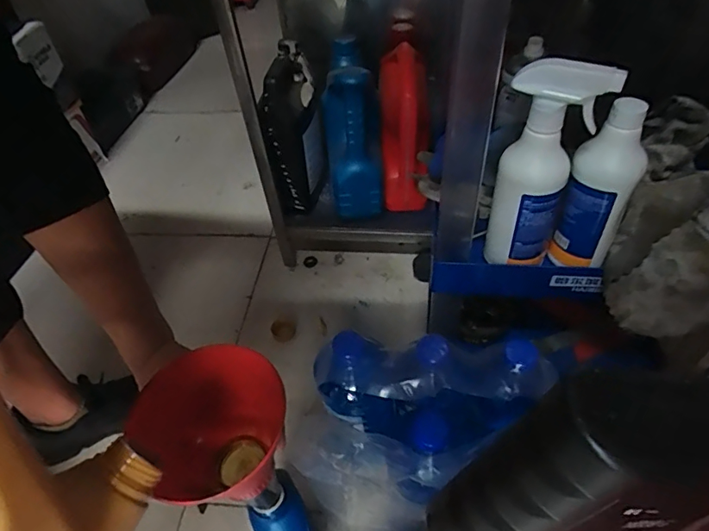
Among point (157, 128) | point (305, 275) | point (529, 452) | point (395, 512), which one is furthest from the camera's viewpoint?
point (157, 128)

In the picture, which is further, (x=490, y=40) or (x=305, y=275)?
(x=305, y=275)

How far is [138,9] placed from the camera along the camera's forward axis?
6.500ft

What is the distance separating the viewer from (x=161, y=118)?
1.720 meters

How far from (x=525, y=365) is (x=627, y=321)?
4.90 inches

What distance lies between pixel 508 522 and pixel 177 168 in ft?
5.469

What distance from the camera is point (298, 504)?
56.1 cm

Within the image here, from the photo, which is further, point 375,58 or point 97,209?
point 375,58

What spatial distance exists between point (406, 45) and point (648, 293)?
61.6 centimetres

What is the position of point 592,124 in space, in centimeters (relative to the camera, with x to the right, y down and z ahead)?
(21.9, -12.9, 44.1)

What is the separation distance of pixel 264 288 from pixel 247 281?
51mm

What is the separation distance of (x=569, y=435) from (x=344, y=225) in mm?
805

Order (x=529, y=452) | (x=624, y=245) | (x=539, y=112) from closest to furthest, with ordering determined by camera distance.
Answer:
(x=529, y=452), (x=539, y=112), (x=624, y=245)

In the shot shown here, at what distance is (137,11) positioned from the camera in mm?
1970

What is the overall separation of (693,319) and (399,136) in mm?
584

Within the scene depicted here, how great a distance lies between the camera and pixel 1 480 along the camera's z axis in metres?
0.211

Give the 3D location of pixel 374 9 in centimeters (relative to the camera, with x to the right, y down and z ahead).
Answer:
(4.5, -56.3, 105.5)

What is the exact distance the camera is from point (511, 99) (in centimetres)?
60.8

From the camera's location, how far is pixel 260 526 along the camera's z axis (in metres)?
0.537

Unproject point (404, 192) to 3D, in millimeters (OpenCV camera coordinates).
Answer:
(104, -152, 1005)

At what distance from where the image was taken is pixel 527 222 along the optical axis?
50.4 cm

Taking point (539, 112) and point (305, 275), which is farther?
point (305, 275)

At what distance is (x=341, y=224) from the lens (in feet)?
3.283
